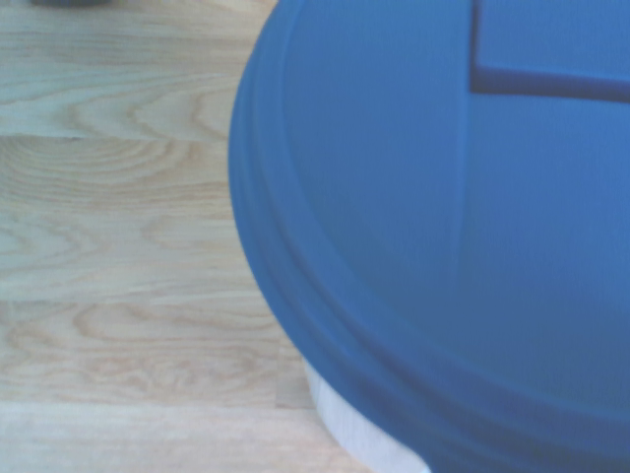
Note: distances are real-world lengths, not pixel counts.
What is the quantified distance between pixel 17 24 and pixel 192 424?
0.940ft

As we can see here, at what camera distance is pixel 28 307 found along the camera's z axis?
0.313 meters

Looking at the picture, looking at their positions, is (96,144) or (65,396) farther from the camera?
(96,144)

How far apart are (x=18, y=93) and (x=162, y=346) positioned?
0.626 ft

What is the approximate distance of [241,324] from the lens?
0.309 metres

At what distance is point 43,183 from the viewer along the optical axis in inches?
13.56

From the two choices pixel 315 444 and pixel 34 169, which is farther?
pixel 34 169

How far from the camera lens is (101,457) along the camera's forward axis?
0.282 m

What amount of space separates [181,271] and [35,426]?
3.94 inches

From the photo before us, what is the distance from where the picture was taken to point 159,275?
321 millimetres

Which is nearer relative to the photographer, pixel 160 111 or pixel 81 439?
pixel 81 439

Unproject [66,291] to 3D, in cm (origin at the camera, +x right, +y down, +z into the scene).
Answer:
(-13.2, 3.2, 31.7)

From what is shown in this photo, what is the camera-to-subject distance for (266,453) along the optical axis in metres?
0.283

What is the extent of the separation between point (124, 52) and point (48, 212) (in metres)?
0.117

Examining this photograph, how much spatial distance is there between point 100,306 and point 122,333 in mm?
19

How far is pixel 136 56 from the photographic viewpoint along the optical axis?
0.383 metres

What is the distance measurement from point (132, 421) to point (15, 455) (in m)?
0.055

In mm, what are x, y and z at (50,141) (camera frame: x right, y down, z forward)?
(-157, -53, 357)

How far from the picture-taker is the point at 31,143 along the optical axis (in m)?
0.356

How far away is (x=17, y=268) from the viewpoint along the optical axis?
0.323 meters

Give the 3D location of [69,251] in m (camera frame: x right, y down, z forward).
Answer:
(-0.134, 0.011, 0.326)
